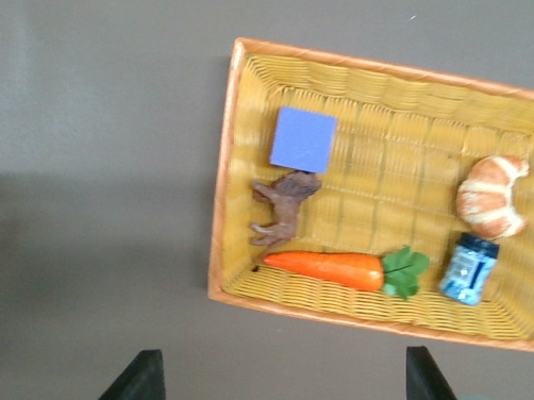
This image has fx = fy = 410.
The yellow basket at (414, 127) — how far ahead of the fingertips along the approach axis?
It's 34cm.
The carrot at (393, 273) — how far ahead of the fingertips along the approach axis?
It's 31cm.
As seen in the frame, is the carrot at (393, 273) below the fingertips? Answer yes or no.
No.
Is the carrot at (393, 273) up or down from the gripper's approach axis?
It's down.
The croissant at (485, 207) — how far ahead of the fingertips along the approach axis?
It's 30cm.
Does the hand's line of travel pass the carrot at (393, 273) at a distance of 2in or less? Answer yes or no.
No.
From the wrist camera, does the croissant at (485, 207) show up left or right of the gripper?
Right, that's it.
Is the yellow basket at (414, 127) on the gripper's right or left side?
Should be right.
